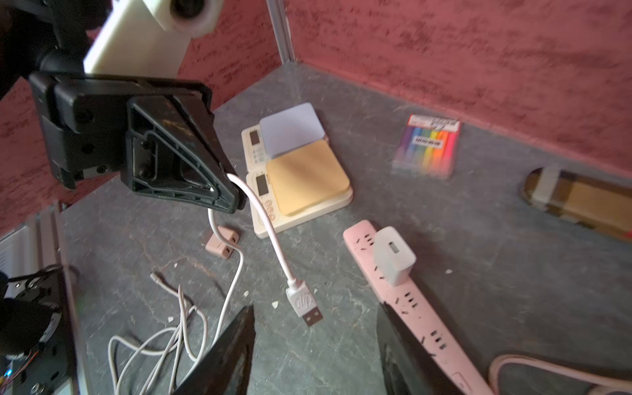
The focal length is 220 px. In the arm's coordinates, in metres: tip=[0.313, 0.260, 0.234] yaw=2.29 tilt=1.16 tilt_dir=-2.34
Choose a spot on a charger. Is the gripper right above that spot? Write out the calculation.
Charger: pixel (392, 256)
Spot straight below the gripper: (347, 364)
Gap right in the picture ≈ 0.062 m
Gap up in the picture ≈ 0.081 m
Picture right, in the arm's axes = (cos(yaw), sin(yaw)) = (cos(2.29), sin(2.29)) = (-0.659, 0.752)
Picture up, in the arm's axes = (-sin(yaw), cos(yaw)) = (-0.752, -0.659)
Move = gap right × picture right + gap up × picture up = 0.062 × (-0.659, 0.752) + 0.081 × (-0.752, -0.659) = (-0.102, -0.007) m
New position = tip + move = (0.313, 0.260) + (-0.102, -0.007) = (0.211, 0.253) m
Distance to move = √((-0.102)² + (-0.007)²) = 0.102 m
Lined up (within 0.02 m)? 0.102 ≥ 0.02, so no
